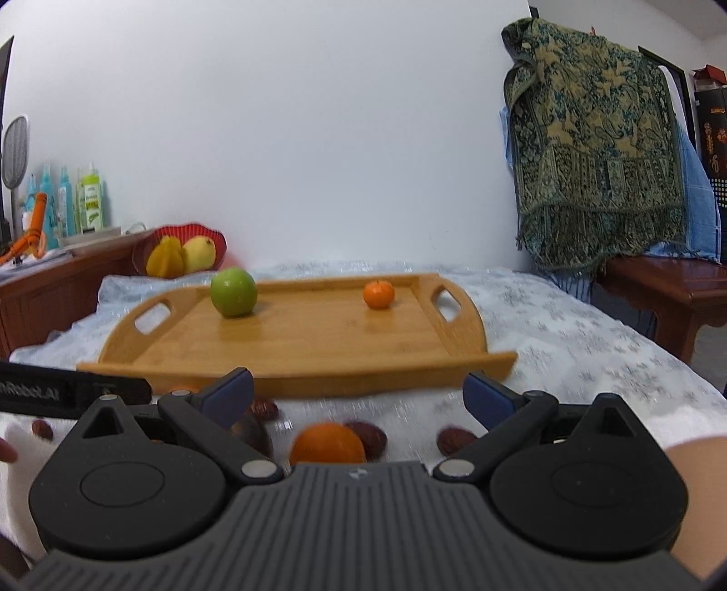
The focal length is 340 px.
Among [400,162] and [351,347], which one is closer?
[351,347]

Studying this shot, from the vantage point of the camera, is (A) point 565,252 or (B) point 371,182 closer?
(A) point 565,252

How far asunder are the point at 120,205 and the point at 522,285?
1029mm

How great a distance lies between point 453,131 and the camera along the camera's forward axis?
732 millimetres

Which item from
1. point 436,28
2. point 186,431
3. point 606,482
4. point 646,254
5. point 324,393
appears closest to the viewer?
point 606,482

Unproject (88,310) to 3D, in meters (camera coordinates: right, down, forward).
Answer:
(-0.522, 0.039, 0.495)

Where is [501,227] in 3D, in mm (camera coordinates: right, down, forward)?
(355, -158, 790)

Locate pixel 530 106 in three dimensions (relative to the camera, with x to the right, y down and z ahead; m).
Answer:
(0.417, -0.450, 0.662)

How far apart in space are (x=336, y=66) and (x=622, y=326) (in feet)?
2.608

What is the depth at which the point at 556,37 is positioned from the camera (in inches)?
22.75

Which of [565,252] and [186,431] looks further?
[565,252]

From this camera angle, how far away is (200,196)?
0.775 m

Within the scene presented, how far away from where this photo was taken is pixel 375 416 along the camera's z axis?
220 millimetres

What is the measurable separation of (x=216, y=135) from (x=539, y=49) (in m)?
0.847

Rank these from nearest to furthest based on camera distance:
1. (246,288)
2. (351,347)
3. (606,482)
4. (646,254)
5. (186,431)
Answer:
(606,482) < (186,431) < (351,347) < (246,288) < (646,254)

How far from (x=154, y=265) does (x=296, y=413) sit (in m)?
0.528

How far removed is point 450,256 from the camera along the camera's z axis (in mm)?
813

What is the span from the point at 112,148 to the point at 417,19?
0.917 m

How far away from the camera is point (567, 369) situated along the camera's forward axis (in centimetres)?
25.7

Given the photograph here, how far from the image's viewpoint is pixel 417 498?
0.161ft

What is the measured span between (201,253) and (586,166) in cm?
88.3

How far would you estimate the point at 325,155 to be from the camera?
2.466 ft

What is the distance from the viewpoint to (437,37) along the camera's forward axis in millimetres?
663
